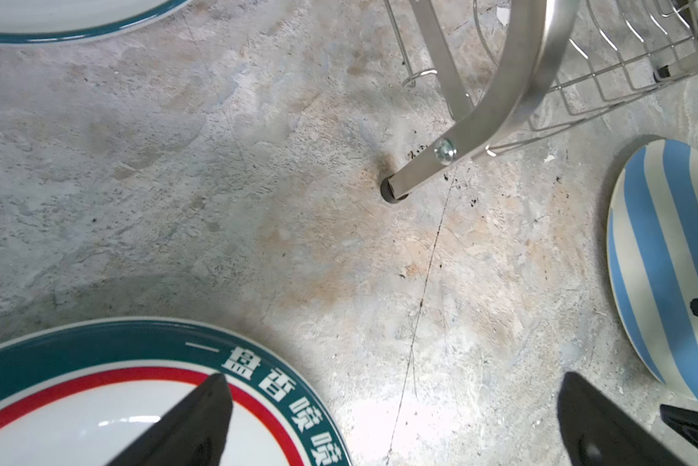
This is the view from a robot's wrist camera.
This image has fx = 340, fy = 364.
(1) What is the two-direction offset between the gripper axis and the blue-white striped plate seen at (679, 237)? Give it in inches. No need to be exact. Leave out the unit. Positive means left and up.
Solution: -10, -3
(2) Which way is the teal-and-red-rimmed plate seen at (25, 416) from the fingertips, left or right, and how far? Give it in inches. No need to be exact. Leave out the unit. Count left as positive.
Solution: 6
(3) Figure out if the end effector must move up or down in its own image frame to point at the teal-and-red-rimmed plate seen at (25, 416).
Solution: down
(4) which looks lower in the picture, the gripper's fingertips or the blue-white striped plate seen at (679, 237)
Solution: the gripper's fingertips
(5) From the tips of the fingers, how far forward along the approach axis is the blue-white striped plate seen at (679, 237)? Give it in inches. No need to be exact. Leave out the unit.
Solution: 8
